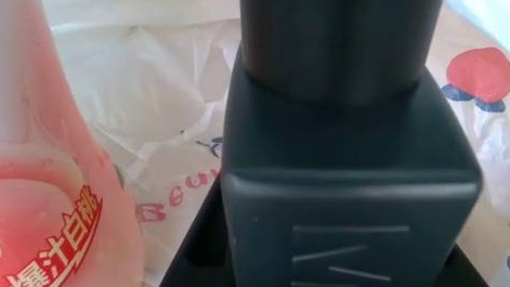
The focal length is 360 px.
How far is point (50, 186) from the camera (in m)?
0.09
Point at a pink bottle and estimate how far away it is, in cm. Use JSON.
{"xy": [41, 246], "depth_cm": 9.2}
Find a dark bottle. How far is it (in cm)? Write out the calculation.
Pixel: (352, 173)
Endpoints: (223, 152), (471, 152)
Size in pixels = 471 − 223 = 248 px
True size ≈ 3.7 cm
Distance = focal length × true size ÷ size in pixels = 360 × 3.7 ÷ 248 = 5.4 cm
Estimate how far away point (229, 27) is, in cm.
24.4
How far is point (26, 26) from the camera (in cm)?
6.9
